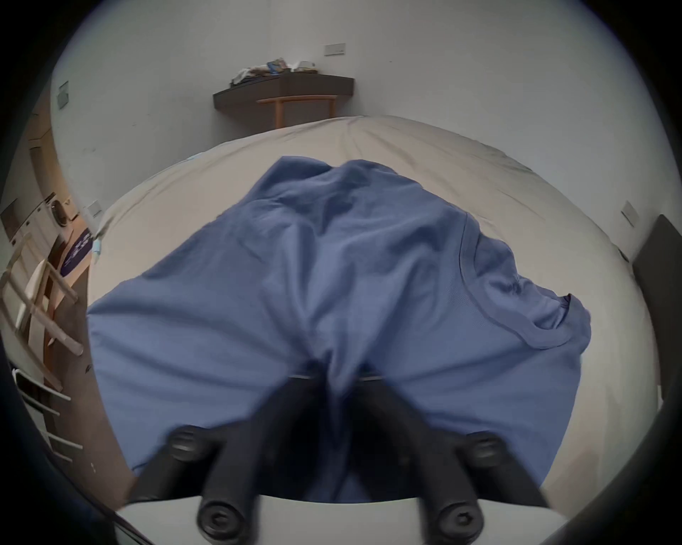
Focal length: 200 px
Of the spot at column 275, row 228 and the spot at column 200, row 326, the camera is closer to the spot at column 200, row 326.
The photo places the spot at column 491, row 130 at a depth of 72 cm.
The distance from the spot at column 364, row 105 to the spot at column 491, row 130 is 83 cm.
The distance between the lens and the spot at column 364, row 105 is 106 cm.
